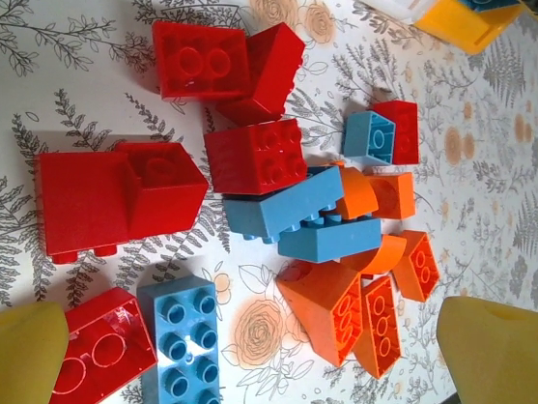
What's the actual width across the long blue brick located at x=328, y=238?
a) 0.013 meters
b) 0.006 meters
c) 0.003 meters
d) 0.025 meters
d
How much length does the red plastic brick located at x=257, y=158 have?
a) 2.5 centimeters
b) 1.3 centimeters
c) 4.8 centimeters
c
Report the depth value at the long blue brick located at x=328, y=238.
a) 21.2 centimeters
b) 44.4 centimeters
a
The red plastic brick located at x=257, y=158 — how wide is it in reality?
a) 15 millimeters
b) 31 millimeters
b
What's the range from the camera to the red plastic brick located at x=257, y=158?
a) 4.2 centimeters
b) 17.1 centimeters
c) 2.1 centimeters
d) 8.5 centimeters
b
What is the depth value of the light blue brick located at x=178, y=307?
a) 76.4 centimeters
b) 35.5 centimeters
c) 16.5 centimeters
c
